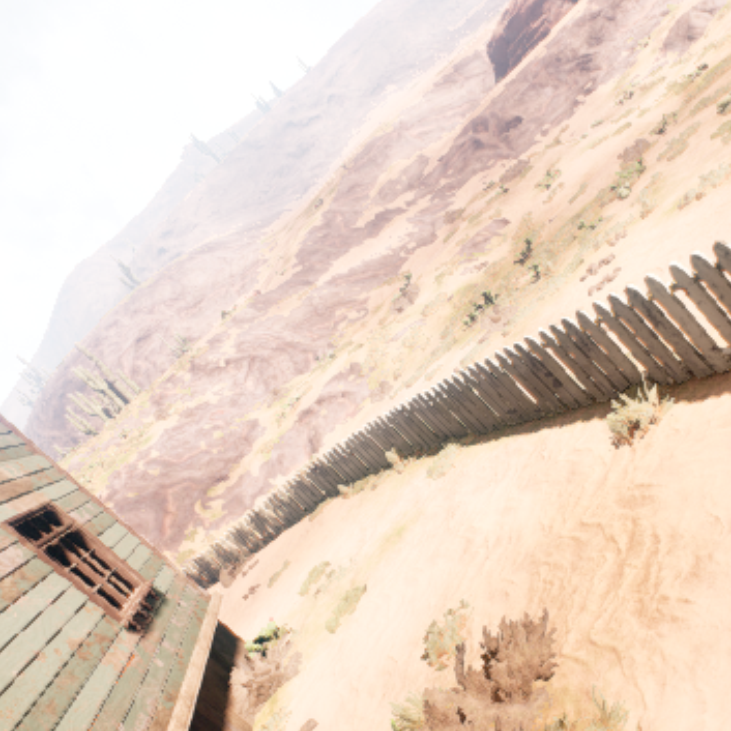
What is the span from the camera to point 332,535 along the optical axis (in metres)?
11.8

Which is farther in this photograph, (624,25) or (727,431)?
(624,25)

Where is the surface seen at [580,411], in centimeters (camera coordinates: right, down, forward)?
(239, 52, 707)

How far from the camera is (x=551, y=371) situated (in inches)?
278

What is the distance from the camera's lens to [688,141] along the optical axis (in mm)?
15006

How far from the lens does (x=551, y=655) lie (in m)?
3.60

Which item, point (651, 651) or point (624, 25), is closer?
point (651, 651)

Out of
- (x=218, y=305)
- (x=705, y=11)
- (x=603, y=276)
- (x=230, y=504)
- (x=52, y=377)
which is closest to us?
(x=603, y=276)

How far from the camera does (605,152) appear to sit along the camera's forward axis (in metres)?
22.8

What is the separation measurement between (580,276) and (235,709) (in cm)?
961

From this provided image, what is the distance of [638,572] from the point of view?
3.92 metres

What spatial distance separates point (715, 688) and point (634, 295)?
132 inches

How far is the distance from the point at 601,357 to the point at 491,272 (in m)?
16.5

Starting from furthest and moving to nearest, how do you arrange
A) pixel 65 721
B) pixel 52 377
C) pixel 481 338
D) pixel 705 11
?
pixel 52 377 > pixel 705 11 > pixel 481 338 > pixel 65 721

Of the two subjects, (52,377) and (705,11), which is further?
(52,377)

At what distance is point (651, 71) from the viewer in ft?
109

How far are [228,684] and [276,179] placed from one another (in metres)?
77.7

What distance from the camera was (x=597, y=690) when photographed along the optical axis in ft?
11.1

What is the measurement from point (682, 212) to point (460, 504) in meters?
6.36

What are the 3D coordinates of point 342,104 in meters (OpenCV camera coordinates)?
(-2.12, -29.83, 81.22)

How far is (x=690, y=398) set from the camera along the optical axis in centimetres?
527

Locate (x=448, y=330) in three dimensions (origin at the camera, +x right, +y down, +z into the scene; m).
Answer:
(2.65, -1.02, 20.62)

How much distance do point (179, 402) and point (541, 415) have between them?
94.6ft
